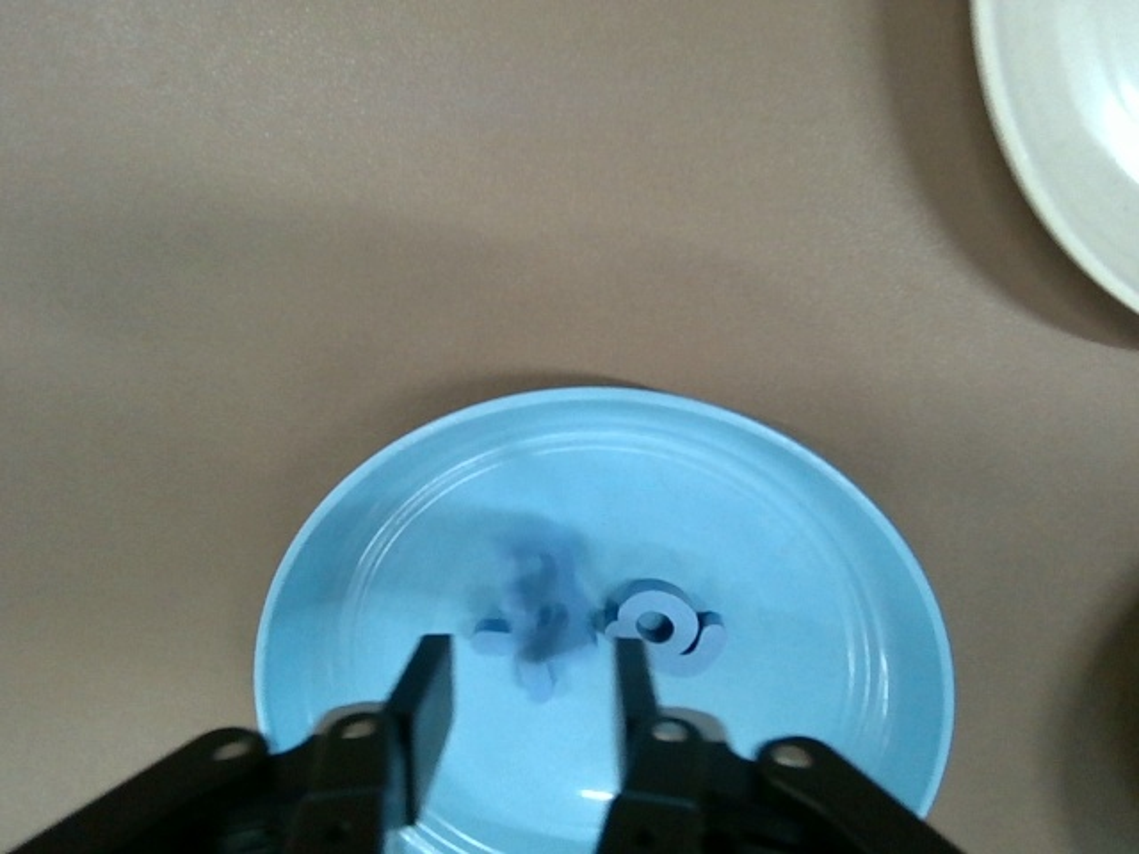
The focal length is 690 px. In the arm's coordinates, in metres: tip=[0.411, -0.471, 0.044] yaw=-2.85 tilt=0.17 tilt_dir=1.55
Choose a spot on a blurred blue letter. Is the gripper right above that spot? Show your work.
Blurred blue letter: pixel (534, 616)
Going straight down, the gripper lands at: (547, 608)
Gap right in the image ≈ -0.004 m
Gap up in the image ≈ -0.003 m
Image right, in the arm's axes = (cos(yaw), sin(yaw)) = (cos(-2.85), sin(-2.85)) = (-0.958, -0.287)
Image up, in the arm's axes = (-sin(yaw), cos(yaw)) = (0.287, -0.958)
Move = gap right × image right + gap up × image up = -0.004 × (-0.958, -0.287) + (-0.003) × (0.287, -0.958) = (0.003, 0.004) m
Goal = tip + move = (0.411, -0.471) + (0.003, 0.004) = (0.414, -0.467) m
Length of the move = √(0.003² + 0.004²) = 0.005 m
Lined up (within 0.02 m)? 0.005 < 0.02, so yes
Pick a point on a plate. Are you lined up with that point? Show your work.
Plate: pixel (392, 534)
Going straight down, the gripper lands at: (547, 608)
Gap right in the image ≈ -0.045 m
Gap up in the image ≈ 0.025 m
Image right, in the arm's axes = (cos(yaw), sin(yaw)) = (cos(-2.85), sin(-2.85)) = (-0.958, -0.287)
Image up, in the arm's axes = (-sin(yaw), cos(yaw)) = (0.287, -0.958)
Move = gap right × image right + gap up × image up = -0.045 × (-0.958, -0.287) + 0.025 × (0.287, -0.958) = (0.050, -0.011) m
Goal = tip + move = (0.411, -0.471) + (0.050, -0.011) = (0.461, -0.482) m
Length of the move = √(0.050² + (-0.011)²) = 0.051 m
Lined up (within 0.02 m)? 0.051 ≥ 0.02, so no
